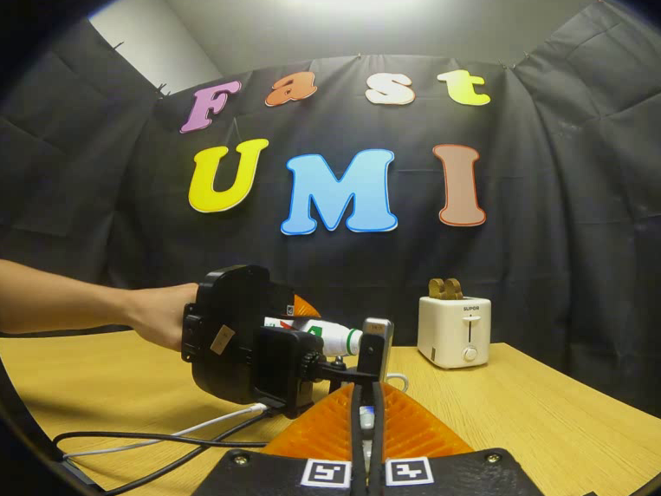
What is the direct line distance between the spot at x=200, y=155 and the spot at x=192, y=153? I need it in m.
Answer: 0.051 meters.
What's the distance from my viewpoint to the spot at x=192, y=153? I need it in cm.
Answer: 96.8 centimeters.
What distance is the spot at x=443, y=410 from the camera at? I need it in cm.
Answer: 29.7 centimeters.
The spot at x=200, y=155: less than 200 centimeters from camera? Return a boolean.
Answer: True
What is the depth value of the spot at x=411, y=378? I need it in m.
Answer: 0.455 meters.
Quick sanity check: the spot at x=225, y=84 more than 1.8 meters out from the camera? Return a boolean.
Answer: False
